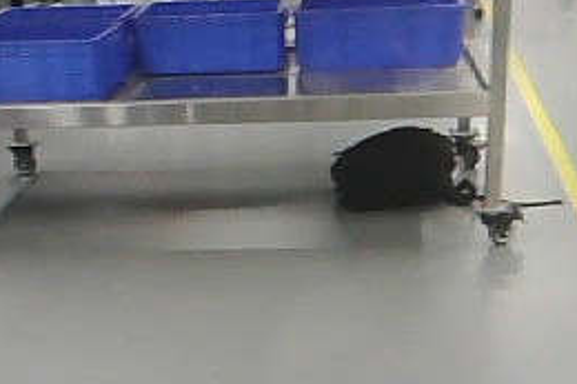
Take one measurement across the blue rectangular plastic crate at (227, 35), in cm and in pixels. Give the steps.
Physical size ≈ 38.5 cm
Edges: (139, 39), (283, 34)
Size in pixels = √((283 - 139)² + (39 - 34)²) = 144 px
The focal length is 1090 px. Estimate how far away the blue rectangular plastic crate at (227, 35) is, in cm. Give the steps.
Distance = focal length · physical size / size in pixels = 1090 · 38.5 / 144 = 291.4 cm
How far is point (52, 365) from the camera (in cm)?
217.9
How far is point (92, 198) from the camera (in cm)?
313.3
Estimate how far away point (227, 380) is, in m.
2.093
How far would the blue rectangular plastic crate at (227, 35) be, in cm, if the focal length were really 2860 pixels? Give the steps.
Distance = focal length · physical size / size in pixels = 2860 · 38.5 / 144 = 764.7 cm
